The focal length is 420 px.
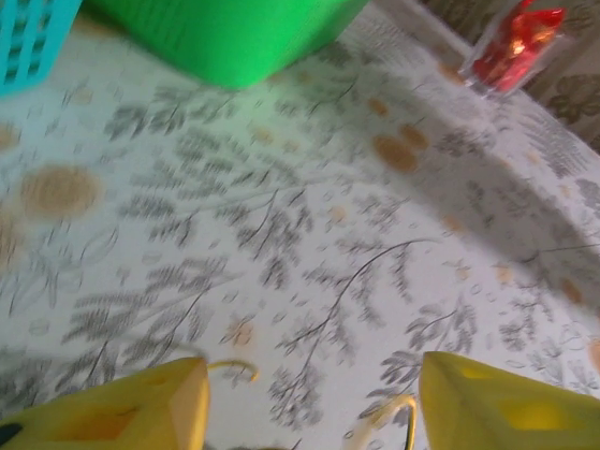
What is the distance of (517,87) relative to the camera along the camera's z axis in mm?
455

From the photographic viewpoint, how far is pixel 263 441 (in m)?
0.15

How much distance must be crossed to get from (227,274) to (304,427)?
0.234 ft

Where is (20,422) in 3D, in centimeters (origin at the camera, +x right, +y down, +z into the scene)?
(-4.4, 3.1, 6.6)

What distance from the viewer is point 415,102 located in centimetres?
38.1

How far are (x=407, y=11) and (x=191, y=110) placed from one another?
417 mm

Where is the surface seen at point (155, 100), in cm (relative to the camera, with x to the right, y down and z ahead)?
(-8.2, -7.1, 23.7)

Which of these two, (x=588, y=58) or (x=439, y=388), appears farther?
(x=588, y=58)

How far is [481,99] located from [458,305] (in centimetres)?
30.8

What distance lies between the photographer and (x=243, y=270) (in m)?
0.19

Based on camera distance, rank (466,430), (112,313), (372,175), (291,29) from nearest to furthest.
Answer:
1. (466,430)
2. (112,313)
3. (291,29)
4. (372,175)

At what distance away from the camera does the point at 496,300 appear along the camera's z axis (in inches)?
10.15

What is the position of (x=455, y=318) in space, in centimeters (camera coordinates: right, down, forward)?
(8.7, 5.2, 23.3)

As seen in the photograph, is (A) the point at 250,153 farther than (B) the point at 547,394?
Yes

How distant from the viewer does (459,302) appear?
0.24m

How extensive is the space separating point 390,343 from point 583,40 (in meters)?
0.55

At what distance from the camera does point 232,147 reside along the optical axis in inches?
9.46

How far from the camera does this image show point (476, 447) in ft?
0.21

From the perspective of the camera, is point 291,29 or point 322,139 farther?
point 322,139

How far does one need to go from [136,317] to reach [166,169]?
0.266ft

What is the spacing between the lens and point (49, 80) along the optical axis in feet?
0.70

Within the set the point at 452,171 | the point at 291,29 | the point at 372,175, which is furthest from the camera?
the point at 452,171

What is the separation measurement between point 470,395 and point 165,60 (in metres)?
0.26
